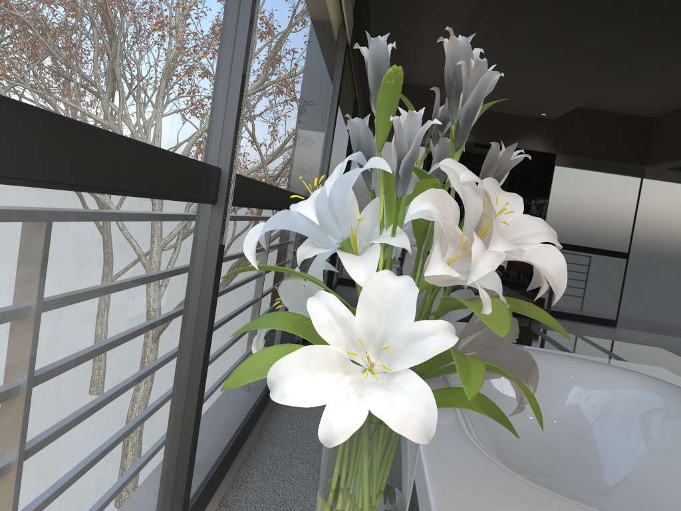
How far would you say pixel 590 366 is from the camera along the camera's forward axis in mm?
2757

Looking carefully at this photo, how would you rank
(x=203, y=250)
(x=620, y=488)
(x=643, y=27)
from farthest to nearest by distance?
(x=643, y=27)
(x=203, y=250)
(x=620, y=488)

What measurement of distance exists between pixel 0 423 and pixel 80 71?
689 cm

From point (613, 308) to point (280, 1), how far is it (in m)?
2.99

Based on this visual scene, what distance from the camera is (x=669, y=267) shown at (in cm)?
402

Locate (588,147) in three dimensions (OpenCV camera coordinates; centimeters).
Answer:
(169, -70, 401)

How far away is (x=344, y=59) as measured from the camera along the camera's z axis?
4038mm

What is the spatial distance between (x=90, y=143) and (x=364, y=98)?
11.3 feet

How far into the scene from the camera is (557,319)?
408cm

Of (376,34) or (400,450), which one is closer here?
(400,450)

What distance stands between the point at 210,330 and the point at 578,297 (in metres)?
3.21

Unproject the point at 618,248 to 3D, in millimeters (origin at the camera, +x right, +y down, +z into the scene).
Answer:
(1904, -7, 4034)

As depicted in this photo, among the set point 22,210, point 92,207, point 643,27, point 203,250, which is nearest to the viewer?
point 92,207

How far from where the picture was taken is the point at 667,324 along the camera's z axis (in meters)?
4.04

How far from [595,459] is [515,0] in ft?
9.76

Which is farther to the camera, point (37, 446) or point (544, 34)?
point (544, 34)

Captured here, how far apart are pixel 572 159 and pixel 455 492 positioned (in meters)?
3.35

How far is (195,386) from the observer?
5.00 ft

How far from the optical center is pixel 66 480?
2.82 metres

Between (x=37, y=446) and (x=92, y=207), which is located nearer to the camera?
(x=92, y=207)

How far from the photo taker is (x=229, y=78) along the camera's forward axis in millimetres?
3123

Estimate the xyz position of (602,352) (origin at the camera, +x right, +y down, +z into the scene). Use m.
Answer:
(1.81, 0.71, 4.08)

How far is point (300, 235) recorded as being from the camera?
5.06 m
